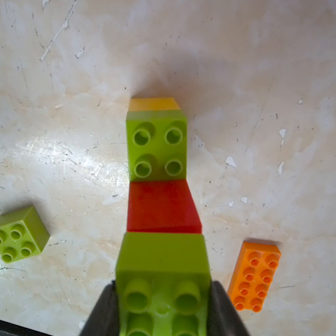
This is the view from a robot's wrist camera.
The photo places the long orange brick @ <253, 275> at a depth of 22.3 centimeters.
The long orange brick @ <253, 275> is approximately 3.5 centimeters in width.
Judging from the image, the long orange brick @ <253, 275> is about 6.5 centimeters long.
